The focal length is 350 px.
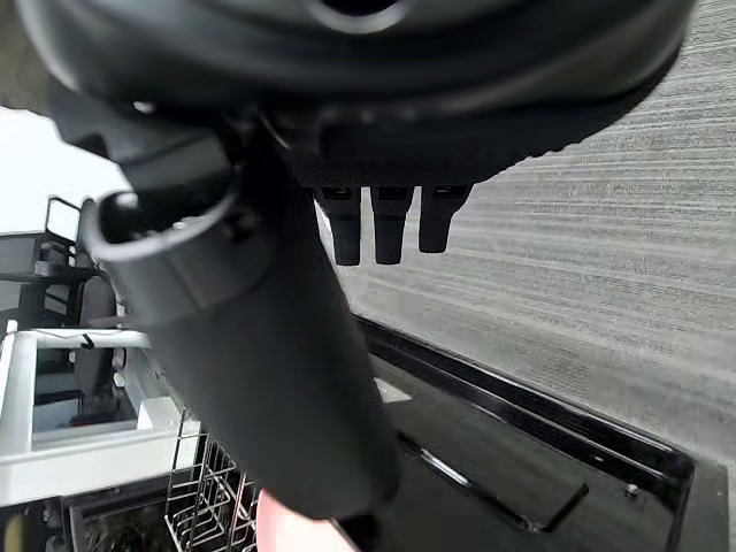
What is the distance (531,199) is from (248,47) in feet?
2.238

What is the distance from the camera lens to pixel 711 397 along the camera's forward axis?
45.1 cm

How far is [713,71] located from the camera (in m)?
0.460

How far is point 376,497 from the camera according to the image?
0.086 meters

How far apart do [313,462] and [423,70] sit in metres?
0.073

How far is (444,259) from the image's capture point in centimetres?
77.0

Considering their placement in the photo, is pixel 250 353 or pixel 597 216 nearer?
pixel 250 353

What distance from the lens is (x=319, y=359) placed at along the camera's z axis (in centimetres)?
6.3

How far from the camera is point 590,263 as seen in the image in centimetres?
56.2

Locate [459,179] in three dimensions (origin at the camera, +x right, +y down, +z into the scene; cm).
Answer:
(1.8, -2.1, 7.3)

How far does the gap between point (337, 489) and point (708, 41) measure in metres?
0.723

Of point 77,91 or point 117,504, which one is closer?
point 77,91

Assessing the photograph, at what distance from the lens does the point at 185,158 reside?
0.156ft

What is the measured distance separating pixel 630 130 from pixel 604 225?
149 mm

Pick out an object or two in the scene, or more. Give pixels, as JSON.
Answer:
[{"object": "lowered dishwasher door", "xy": [505, 454]}]

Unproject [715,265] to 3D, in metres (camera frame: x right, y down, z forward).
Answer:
(0.460, -0.021, 0.458)

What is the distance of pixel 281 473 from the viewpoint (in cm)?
7.1

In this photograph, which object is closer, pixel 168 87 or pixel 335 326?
pixel 168 87
